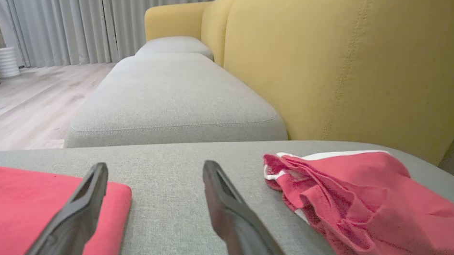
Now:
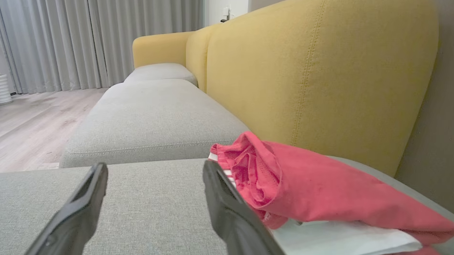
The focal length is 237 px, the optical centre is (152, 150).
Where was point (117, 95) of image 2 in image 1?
[127, 69]
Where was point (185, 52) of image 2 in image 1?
[200, 24]
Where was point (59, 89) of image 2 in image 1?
[68, 62]
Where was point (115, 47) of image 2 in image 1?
[126, 18]
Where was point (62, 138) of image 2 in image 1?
[70, 113]
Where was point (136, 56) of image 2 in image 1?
[148, 28]
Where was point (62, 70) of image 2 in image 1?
[71, 43]
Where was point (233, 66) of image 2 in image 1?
[257, 39]
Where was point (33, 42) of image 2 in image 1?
[41, 13]
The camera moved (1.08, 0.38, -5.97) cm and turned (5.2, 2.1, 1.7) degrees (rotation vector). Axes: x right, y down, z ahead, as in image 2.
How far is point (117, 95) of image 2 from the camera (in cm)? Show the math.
Same point in image 1: (127, 69)
Lens distortion: small
Without the rotation = (127, 69) rotated by (-5.2, -2.1, -1.7) degrees = (117, 93)
Shift in y = 93 - 95 = -2 px, too small to triangulate
Depth by eye: about 110.7 cm
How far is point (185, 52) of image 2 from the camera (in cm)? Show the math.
Same point in image 1: (200, 24)
Lens distortion: small
Without the rotation = (200, 24) rotated by (-5.2, -2.1, -1.7) degrees = (186, 50)
Shift in y = 50 - 52 = -2 px, too small to triangulate
Depth by eye: about 263.1 cm
